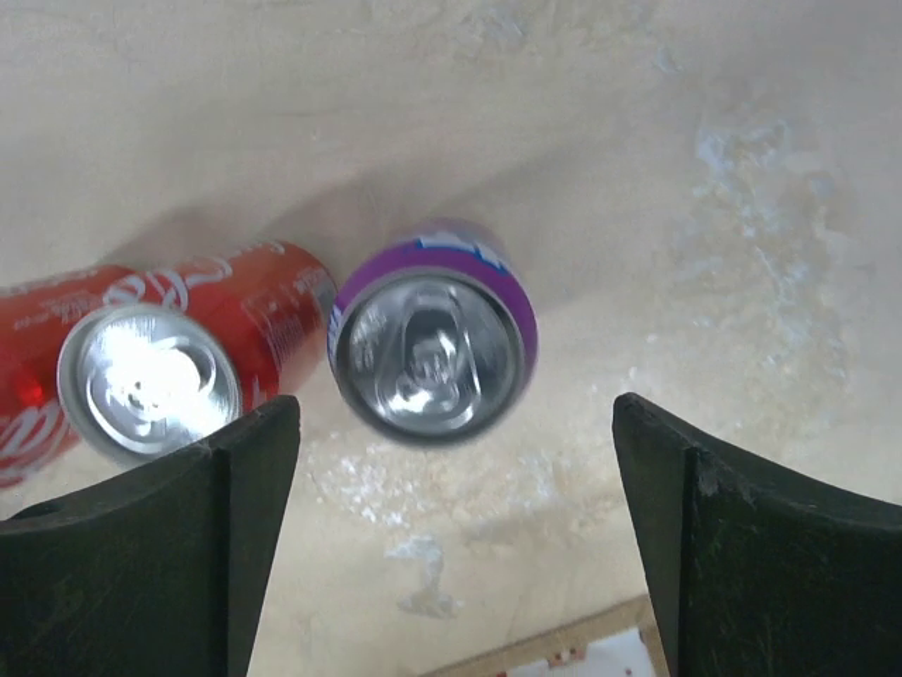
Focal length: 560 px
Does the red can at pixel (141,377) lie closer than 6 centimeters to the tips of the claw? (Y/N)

N

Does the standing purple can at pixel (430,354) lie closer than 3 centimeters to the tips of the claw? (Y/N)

Y

